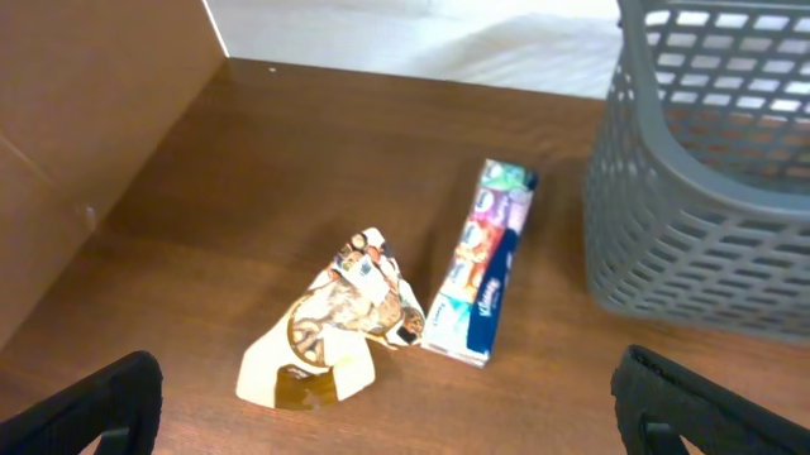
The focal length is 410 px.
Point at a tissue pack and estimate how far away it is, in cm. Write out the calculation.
Location: (487, 258)
Endpoints: (453, 252), (510, 270)
Size in the image = √((510 − 453)² + (270 − 252)²) = 60 px
Real size ≈ 6.8 cm
Distance = focal length × real size / size in the image = 410 × 6.8 / 60 = 46.5 cm
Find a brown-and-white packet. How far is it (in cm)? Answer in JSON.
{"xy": [337, 321], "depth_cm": 45.0}
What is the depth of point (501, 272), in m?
0.468
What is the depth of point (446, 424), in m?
0.435
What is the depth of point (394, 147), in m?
0.655
